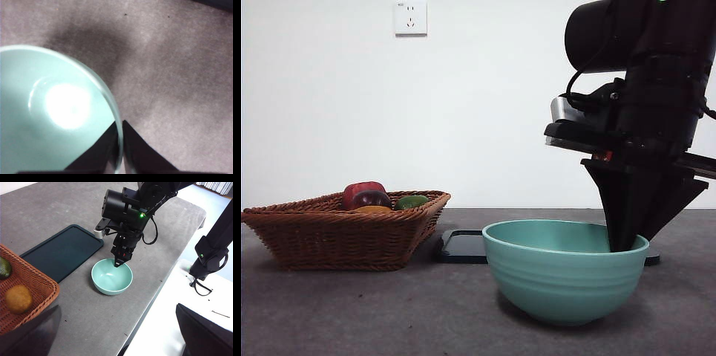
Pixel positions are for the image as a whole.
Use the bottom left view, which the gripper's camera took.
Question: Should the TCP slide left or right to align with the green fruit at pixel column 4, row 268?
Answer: That's left.

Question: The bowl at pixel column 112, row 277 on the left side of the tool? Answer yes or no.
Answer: Yes.

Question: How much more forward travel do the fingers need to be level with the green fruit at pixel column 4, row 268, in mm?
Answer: Looks like 305 millimeters.

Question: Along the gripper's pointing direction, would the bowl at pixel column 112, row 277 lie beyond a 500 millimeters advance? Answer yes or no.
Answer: No.

